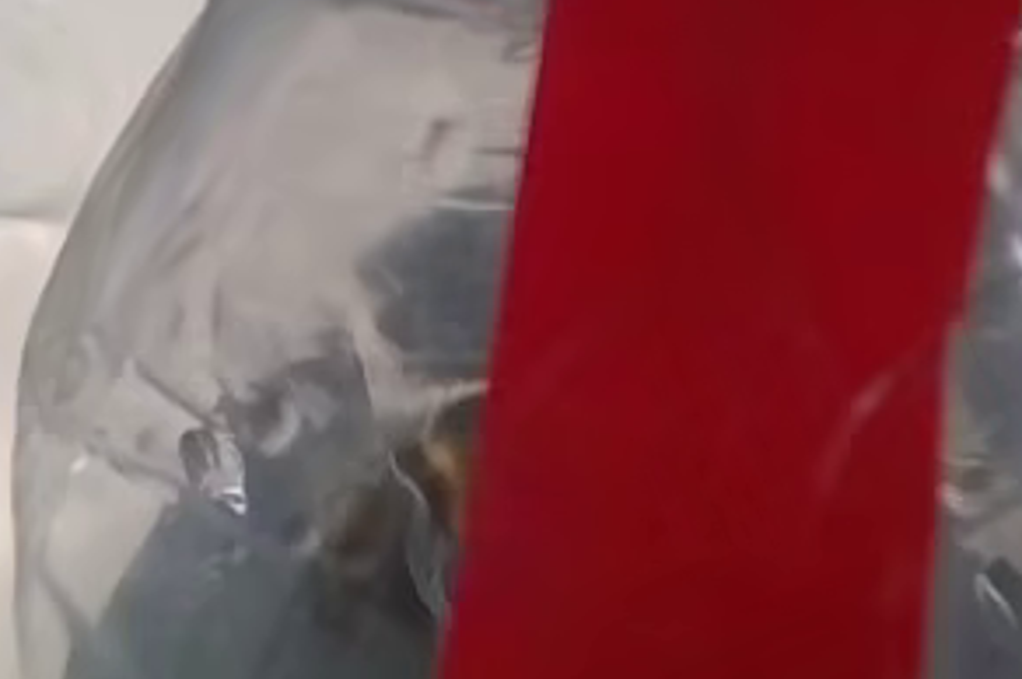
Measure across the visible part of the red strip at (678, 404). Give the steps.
Real size ≈ 1.9 cm
Opposite edges: (495, 373), (937, 449)
Size in pixels = √((937 - 495)² + (449 - 373)²) = 448 px
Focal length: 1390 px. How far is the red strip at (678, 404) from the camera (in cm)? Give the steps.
Depth = focal length · real size / size in pixels = 1390 · 1.9 / 448 = 5.9 cm
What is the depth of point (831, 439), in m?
0.06
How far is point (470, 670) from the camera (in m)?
0.06
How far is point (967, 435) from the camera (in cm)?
7.7
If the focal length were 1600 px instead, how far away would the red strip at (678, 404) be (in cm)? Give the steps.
Depth = focal length · real size / size in pixels = 1600 · 1.9 / 448 = 6.8 cm
